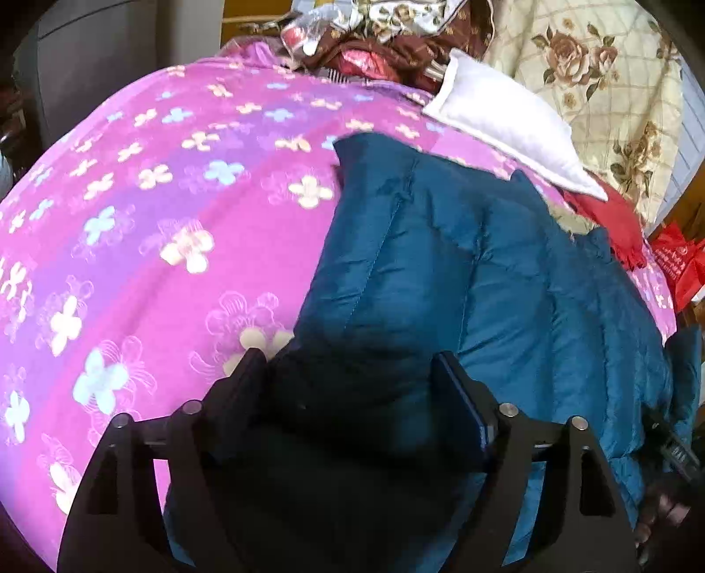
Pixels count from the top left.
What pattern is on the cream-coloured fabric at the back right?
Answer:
It has a print of brownish roses with leaves.
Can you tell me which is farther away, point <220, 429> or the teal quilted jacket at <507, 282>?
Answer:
Probably the teal quilted jacket at <507, 282>.
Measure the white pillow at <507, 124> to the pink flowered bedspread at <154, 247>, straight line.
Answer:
About 58.5 centimeters.
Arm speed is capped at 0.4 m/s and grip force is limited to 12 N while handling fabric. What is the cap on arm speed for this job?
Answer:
The arm speed is capped at 0.4 m/s.
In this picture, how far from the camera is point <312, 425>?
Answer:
The depth is 9.6 centimeters.
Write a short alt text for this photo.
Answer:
Black gripper fingers reach toward a padded blue garment lying on a bright floral bed cover.
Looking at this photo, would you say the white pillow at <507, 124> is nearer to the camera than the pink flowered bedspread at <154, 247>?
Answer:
no
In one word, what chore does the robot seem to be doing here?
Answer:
Folding
